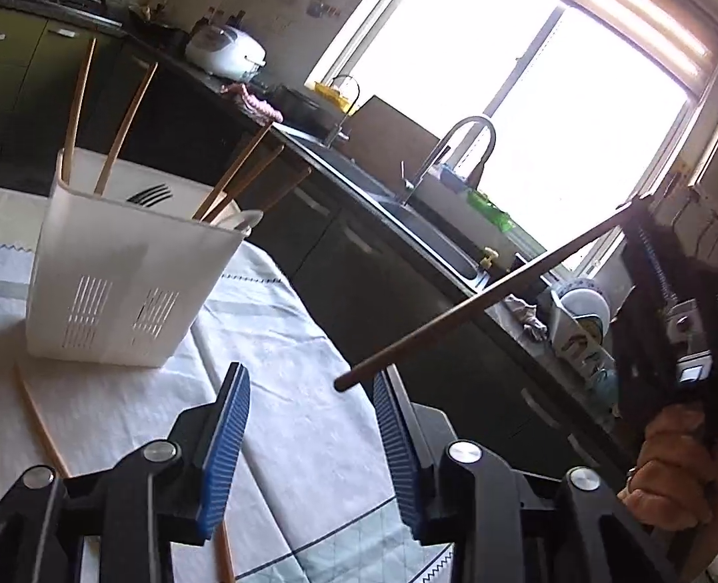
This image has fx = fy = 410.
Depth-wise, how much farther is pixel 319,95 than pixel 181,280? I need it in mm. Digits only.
1342
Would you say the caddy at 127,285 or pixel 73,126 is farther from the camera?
caddy at 127,285
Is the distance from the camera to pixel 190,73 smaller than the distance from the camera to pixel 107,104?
yes
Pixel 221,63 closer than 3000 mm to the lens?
yes
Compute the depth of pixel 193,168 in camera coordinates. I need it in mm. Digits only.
1212
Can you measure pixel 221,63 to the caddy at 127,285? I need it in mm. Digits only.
1440
